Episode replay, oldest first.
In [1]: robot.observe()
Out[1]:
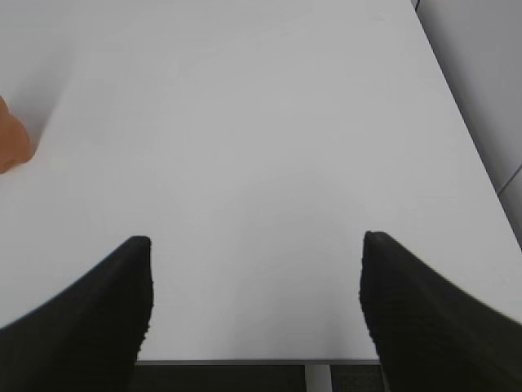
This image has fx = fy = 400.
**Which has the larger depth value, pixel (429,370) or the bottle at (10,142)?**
The bottle at (10,142).

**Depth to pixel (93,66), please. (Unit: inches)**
21.2in or so.

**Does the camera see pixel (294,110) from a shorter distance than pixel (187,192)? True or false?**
False.

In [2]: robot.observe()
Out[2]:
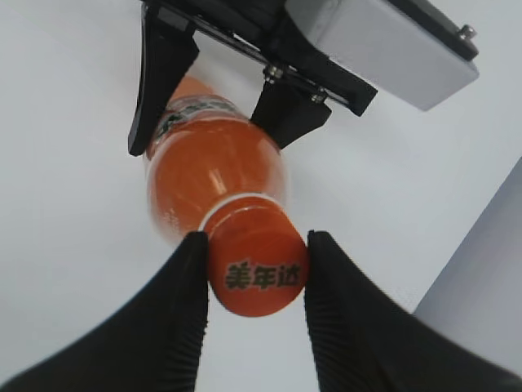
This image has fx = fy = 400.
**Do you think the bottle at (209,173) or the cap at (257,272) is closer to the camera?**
Should be the cap.

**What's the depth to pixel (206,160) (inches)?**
Estimated at 5.9in.

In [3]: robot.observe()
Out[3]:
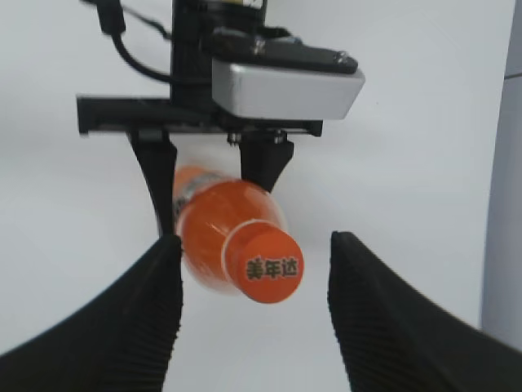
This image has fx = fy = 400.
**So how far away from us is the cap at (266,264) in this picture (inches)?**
6.3in from the camera.

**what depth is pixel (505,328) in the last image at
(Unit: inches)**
Its depth is about 20.0in.

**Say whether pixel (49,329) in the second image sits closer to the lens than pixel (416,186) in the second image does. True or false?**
True.

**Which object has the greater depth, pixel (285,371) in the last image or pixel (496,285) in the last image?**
Pixel (496,285) in the last image is further.

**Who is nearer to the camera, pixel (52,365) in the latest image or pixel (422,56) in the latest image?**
Pixel (52,365) in the latest image is closer to the camera.

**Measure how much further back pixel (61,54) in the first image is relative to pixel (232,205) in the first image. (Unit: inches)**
My estimate is 5.2in.

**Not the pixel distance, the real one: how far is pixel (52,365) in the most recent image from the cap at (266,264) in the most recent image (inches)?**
That's roughly 4.1in.

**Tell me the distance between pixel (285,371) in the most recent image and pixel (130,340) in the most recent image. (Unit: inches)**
Estimated: 15.1in.

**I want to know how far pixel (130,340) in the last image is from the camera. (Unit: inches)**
Maybe 2.9in.

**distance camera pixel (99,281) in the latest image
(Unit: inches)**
Estimated at 14.3in.

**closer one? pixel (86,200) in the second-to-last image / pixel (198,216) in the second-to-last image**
I'd say pixel (198,216) in the second-to-last image.

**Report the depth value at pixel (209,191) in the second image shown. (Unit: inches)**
Pixel (209,191) in the second image shown sits about 5.6in away.

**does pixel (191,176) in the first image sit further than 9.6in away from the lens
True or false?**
True.

